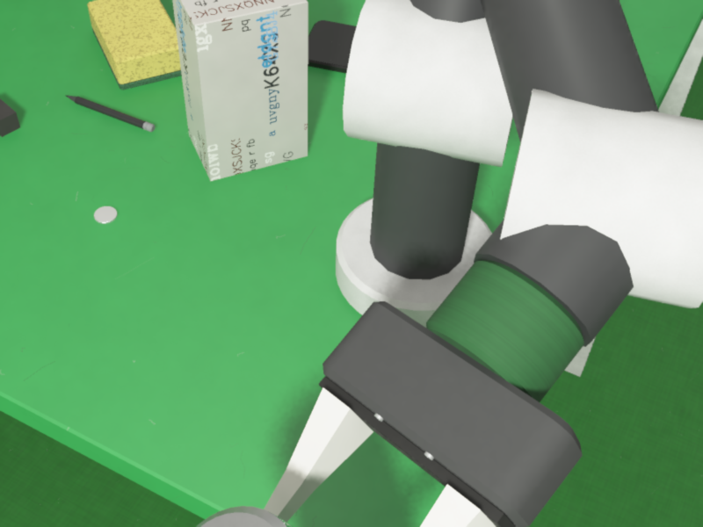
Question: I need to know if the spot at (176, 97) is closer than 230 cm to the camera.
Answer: Yes

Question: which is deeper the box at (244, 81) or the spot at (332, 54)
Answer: The spot at (332, 54)

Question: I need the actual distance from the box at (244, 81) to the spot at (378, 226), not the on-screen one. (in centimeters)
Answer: 17.1 cm

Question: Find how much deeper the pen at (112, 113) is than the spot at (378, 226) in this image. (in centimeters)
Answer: 17.2 cm

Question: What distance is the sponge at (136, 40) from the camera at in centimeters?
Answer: 90.4 cm

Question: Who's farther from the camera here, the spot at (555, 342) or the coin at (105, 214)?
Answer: The coin at (105, 214)

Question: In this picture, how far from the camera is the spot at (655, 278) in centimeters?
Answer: 46.9 cm

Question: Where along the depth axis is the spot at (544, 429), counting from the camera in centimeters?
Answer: 43.0 cm

